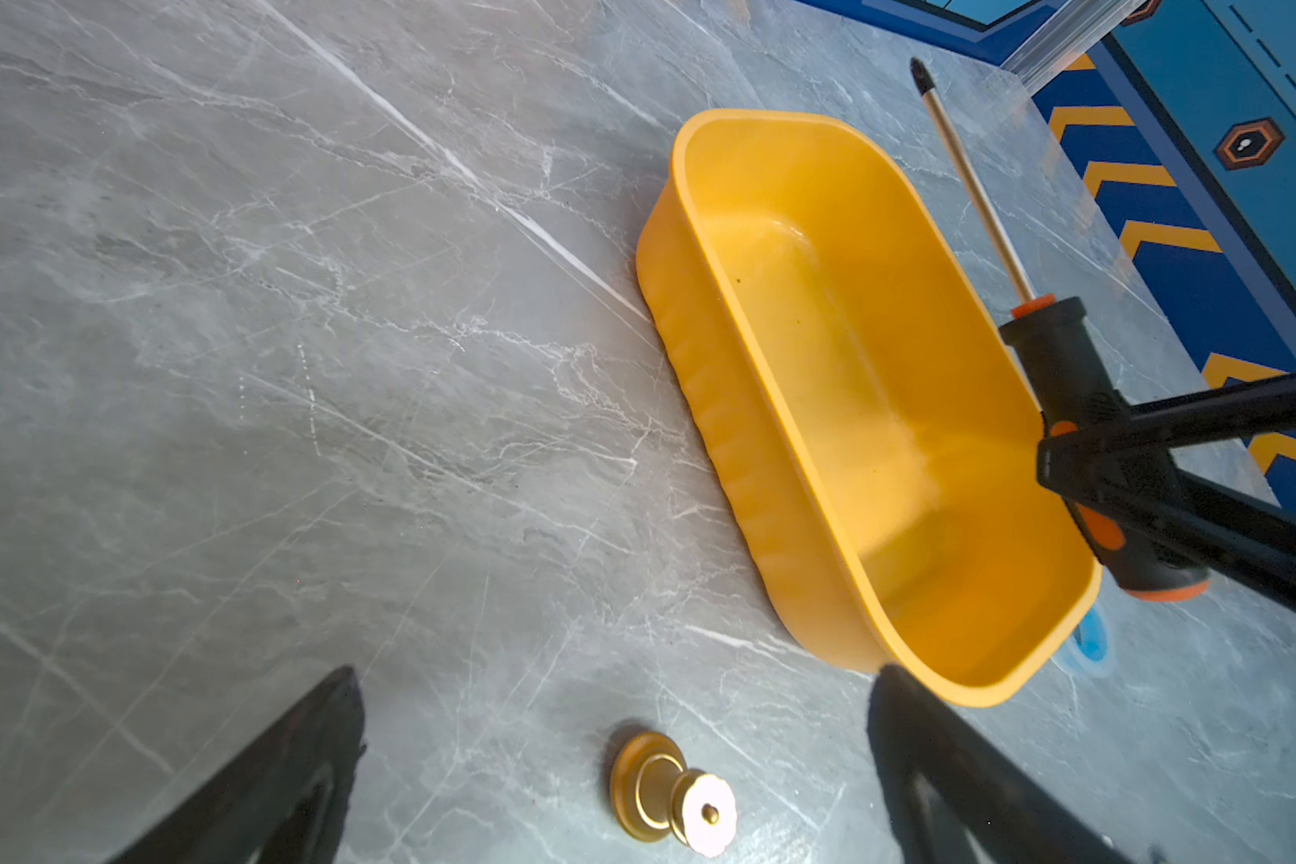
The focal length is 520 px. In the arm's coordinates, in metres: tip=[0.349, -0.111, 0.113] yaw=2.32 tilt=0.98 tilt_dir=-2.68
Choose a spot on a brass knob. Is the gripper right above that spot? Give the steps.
Brass knob: pixel (656, 808)
Going straight down, the gripper lands at: (502, 690)
Offset right in the image ≈ 0.049 m
Offset up in the image ≈ -0.031 m
Image right, in the arm's axes = (cos(yaw), sin(yaw)) = (cos(2.32), sin(2.32)) = (-0.681, 0.732)
Image up, in the arm's axes = (-sin(yaw), cos(yaw)) = (-0.732, -0.681)
Move = offset right × image right + offset up × image up = 0.049 × (-0.681, 0.732) + (-0.031) × (-0.732, -0.681) = (-0.011, 0.057) m
Target = tip + move = (0.349, -0.111) + (-0.011, 0.057) = (0.338, -0.054) m
Distance to move = √((-0.011)² + 0.057²) = 0.058 m
Lined up (within 0.02 m)? 0.058 ≥ 0.02, so no
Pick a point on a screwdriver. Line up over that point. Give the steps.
Screwdriver: pixel (1046, 337)
Going straight down, the gripper lands at: (502, 690)
Offset right in the image ≈ 0.156 m
Offset up in the image ≈ 0.102 m
Image right, in the arm's axes = (cos(yaw), sin(yaw)) = (cos(2.32), sin(2.32)) = (-0.681, 0.732)
Image up, in the arm's axes = (-sin(yaw), cos(yaw)) = (-0.732, -0.681)
Move = offset right × image right + offset up × image up = 0.156 × (-0.681, 0.732) + 0.102 × (-0.732, -0.681) = (-0.181, 0.045) m
Target = tip + move = (0.349, -0.111) + (-0.181, 0.045) = (0.168, -0.066) m
Distance to move = √((-0.181)² + 0.045²) = 0.187 m
Lined up before the move (within 0.02 m)? 0.187 ≥ 0.02, so no
